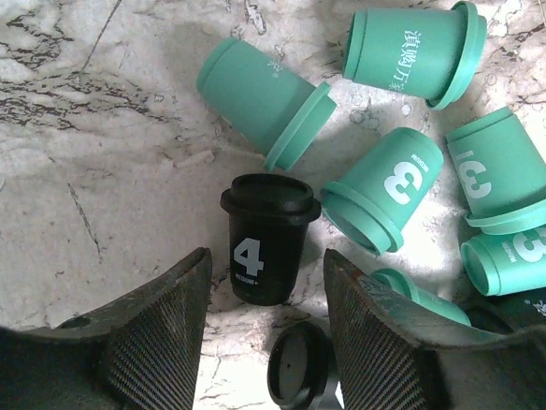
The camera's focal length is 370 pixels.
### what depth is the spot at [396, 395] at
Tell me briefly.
Estimated at 6.8 cm.

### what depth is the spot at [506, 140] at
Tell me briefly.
Estimated at 13.3 cm.

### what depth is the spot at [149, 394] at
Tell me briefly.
Estimated at 7.8 cm.

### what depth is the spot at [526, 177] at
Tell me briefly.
Estimated at 13.1 cm.

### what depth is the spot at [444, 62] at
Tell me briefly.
Estimated at 12.2 cm.

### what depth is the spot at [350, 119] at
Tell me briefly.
Estimated at 15.2 cm.

